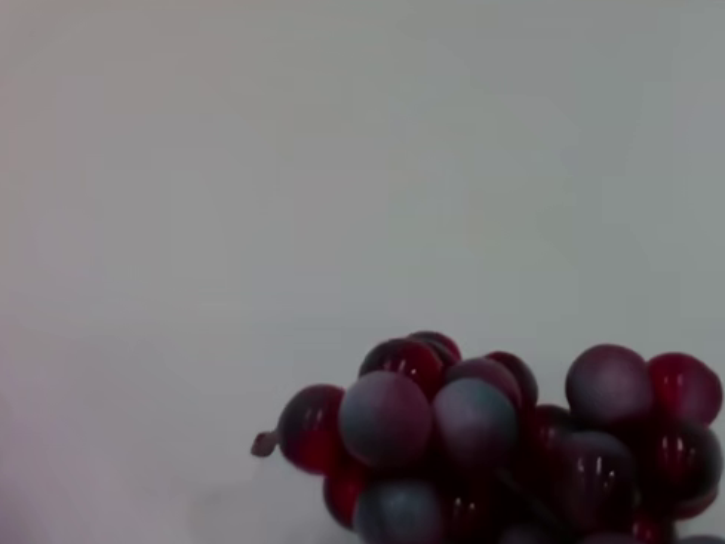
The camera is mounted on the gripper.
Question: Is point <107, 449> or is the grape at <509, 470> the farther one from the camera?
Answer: point <107, 449>

